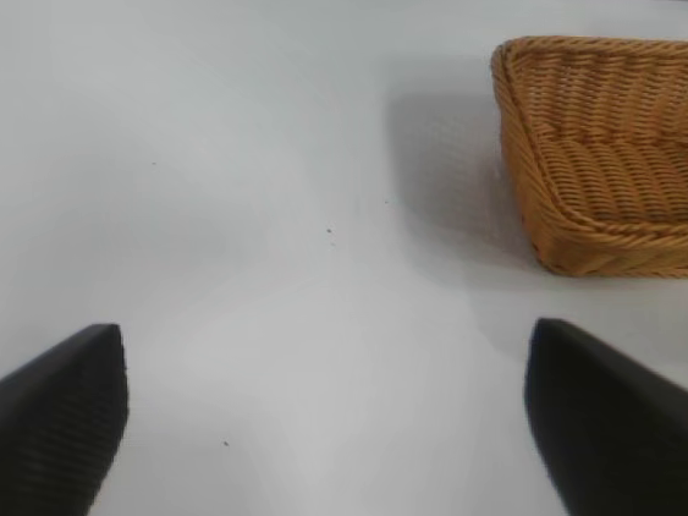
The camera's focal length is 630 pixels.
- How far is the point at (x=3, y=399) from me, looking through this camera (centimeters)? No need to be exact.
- 9 cm
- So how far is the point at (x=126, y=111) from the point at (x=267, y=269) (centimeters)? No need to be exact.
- 20 cm
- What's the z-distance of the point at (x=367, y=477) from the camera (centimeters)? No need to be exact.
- 37 cm
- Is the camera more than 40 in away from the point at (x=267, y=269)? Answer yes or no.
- no
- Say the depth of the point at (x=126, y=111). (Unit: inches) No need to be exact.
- 20 in
